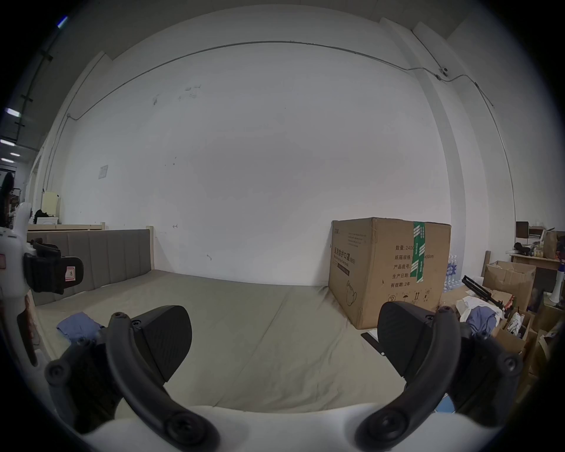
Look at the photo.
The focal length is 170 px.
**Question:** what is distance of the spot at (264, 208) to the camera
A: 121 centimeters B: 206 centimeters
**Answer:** A

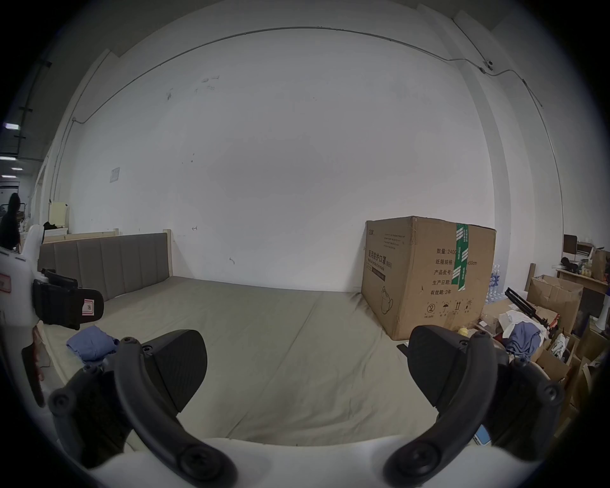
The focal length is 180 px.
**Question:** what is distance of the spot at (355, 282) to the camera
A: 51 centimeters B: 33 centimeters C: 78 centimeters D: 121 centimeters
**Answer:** D

